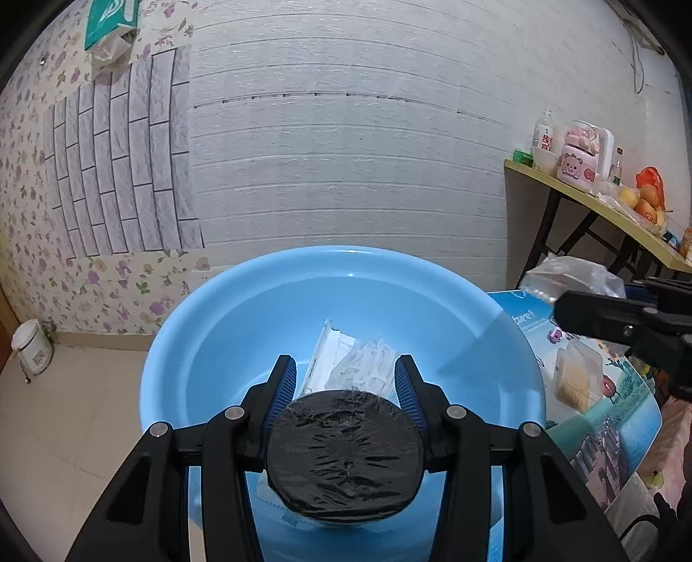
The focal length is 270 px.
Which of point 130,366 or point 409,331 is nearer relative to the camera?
point 409,331

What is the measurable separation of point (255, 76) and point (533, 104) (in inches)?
32.19

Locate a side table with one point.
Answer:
(606,208)

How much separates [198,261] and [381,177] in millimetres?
583

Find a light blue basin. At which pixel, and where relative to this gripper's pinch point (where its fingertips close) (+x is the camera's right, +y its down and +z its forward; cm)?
[208, 320], offset (-10.5, -1.4, 5.4)

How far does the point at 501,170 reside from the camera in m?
0.664

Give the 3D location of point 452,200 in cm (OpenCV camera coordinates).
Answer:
(32.0, -27.7, 71.5)

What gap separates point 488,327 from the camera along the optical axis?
0.185 m

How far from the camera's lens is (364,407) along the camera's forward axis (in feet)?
0.261

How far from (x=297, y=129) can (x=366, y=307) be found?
1.699ft

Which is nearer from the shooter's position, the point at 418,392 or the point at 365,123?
the point at 418,392

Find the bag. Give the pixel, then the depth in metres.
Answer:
[571, 277], 0.094 metres

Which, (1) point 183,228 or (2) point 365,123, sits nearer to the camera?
(2) point 365,123

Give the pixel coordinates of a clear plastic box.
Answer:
[578,378]

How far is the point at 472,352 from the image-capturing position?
19.4 centimetres

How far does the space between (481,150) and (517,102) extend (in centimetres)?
23.1

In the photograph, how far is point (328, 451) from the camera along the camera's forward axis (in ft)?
0.220

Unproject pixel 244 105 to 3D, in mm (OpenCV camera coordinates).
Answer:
(-241, -449, 487)

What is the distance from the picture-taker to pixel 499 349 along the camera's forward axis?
6.60 inches

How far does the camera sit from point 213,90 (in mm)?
443

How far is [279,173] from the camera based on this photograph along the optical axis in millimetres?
610
